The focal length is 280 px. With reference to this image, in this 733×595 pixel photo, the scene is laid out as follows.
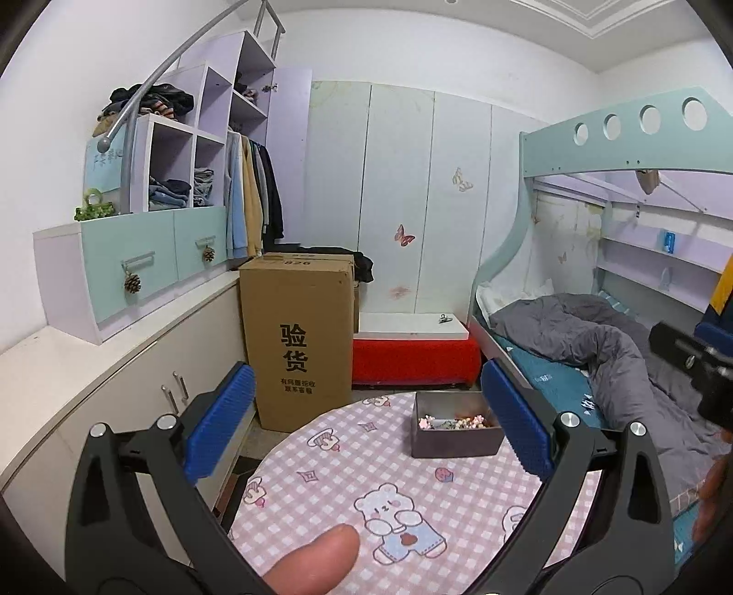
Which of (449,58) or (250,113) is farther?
(449,58)

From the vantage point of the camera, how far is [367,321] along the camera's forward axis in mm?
1677

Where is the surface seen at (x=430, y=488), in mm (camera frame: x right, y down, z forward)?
(86, 289, 314)

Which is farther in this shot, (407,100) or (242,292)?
(407,100)

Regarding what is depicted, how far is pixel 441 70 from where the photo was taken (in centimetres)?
142.0

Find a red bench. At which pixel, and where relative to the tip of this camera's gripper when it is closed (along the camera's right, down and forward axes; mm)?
(412, 357), offset (242, 377, 1388)

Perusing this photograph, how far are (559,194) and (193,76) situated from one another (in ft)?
7.19

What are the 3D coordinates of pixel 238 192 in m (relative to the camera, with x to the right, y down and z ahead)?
(-0.558, -0.391, 1.082)

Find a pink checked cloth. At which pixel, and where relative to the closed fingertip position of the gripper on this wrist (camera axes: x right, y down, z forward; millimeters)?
(330, 476), offset (-55, 242, 203)

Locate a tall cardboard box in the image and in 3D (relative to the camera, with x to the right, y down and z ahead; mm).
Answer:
(298, 339), at (-282, 224, 1092)

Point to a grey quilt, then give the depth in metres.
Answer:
(596,339), 0.946 metres

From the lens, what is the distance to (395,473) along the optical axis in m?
0.34

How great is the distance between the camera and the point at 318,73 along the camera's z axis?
4.626ft

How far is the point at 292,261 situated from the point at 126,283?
27.34 inches

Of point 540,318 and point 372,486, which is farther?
point 540,318

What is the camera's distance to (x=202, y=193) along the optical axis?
37.99 inches

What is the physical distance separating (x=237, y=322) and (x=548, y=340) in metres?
1.43

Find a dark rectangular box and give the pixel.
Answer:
[454,442]

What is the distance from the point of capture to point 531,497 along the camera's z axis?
26.7 centimetres

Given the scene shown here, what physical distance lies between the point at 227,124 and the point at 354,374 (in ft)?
4.67

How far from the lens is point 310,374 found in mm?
1140

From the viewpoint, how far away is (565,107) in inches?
57.48
